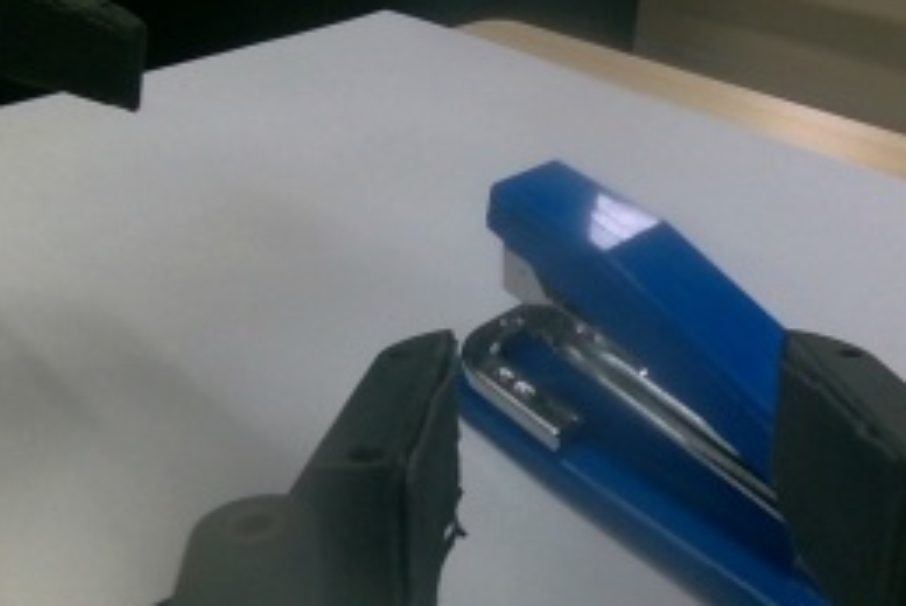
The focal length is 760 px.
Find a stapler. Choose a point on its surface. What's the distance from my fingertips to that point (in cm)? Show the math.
Where the fingertips would meet: at (611, 386), depth ≈ 11.2 cm
Stapler: at (620, 369), depth ≈ 18.2 cm
Forward = object depth - fingertip depth = 18.2 - 11.2 = 7.0 cm
Right of the fingertips ≈ 0.8 cm
Down from the fingertips ≈ 0.0 cm
Total distance = √(forward² + right² + down²) = √(7.0² + 0.8² + 0.0²) = 7.0 cm
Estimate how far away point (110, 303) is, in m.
0.252
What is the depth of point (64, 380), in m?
0.222
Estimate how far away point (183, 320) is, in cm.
24.5
